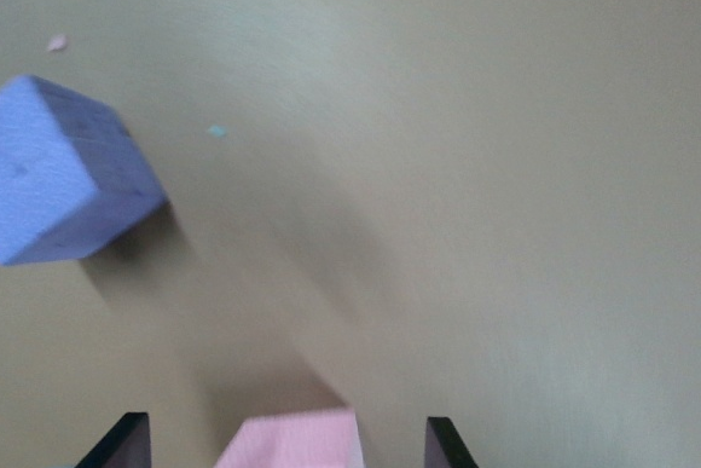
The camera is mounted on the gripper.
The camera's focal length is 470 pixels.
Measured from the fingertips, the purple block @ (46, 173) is 13.4 cm away.
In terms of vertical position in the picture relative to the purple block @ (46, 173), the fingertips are further down.
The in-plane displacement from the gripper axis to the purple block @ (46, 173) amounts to 9.3 cm left and 9.5 cm up.
